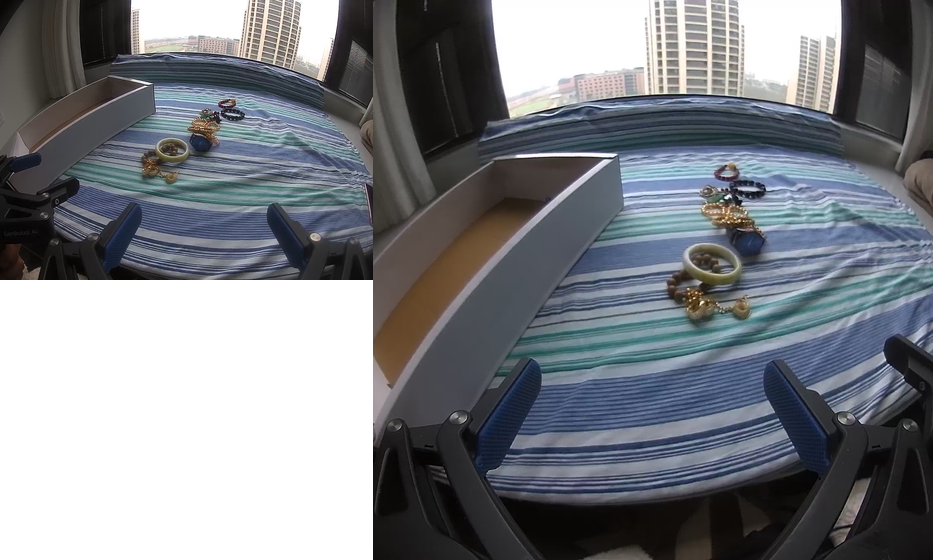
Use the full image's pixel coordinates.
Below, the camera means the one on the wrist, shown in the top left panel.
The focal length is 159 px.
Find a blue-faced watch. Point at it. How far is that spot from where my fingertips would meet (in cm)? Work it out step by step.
Where the fingertips would meet: pixel (205, 200), depth ≈ 12.9 cm
Blue-faced watch: pixel (201, 141), depth ≈ 35.4 cm
Ahead = object depth − fingertip depth = 35.4 − 12.9 = 22.5 cm
Right of the fingertips ≈ -0.8 cm
Down from the fingertips ≈ -6.9 cm
Distance = √(ahead² + right² + down²) = √(22.5² + (-0.8)² + (-6.9)²) = 23.5 cm
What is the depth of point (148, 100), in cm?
43.4
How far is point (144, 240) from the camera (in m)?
0.212
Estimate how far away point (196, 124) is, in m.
0.439
